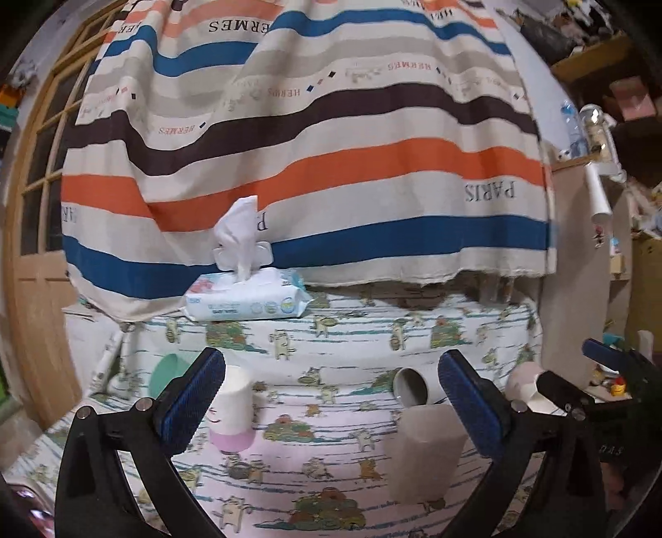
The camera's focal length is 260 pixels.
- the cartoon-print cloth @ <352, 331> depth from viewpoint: 41.2 cm.
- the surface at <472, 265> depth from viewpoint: 46.7 cm.
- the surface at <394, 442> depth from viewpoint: 29.6 cm.
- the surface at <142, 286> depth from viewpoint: 35.5 cm.
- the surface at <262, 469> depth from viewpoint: 23.8 cm.
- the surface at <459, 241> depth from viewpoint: 41.5 cm.
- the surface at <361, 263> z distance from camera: 46.2 cm.
